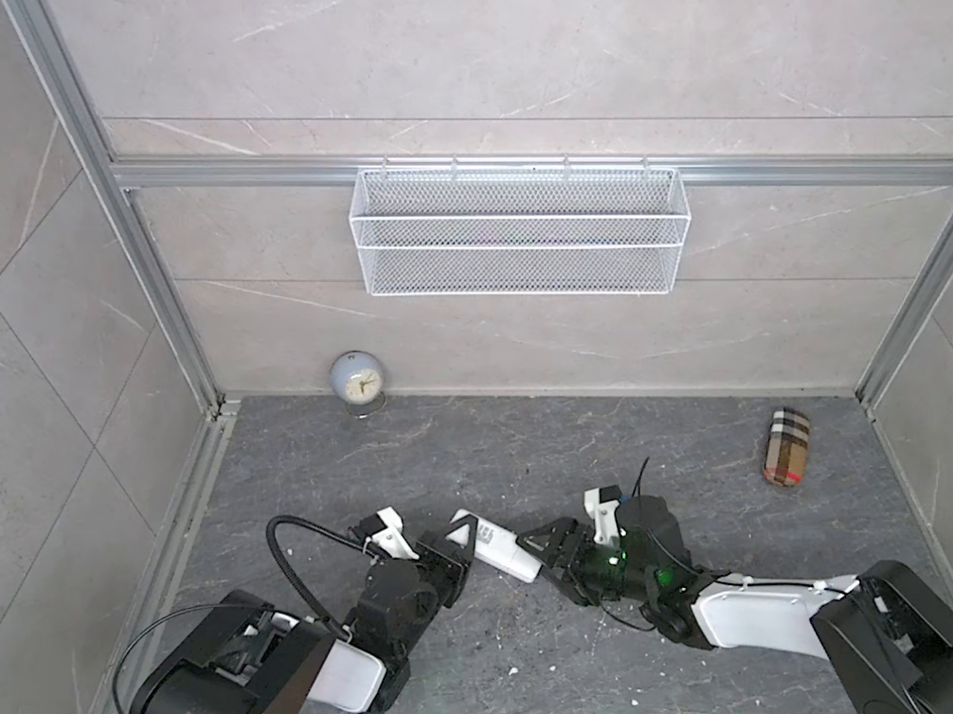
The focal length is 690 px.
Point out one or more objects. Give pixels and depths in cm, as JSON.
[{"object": "white wire mesh basket", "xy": [619, 236], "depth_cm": 90.3}, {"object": "small round clock", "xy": [355, 375], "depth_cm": 115.7}, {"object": "plaid cylindrical can", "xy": [787, 435], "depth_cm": 113.2}]
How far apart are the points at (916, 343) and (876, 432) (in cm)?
17.6
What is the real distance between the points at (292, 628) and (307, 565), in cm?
47.3
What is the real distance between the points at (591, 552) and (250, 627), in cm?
41.2
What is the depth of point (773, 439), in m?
1.126
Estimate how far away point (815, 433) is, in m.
1.177
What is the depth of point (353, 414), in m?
1.199
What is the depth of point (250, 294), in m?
1.103
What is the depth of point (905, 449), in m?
1.200
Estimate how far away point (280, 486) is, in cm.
110.6
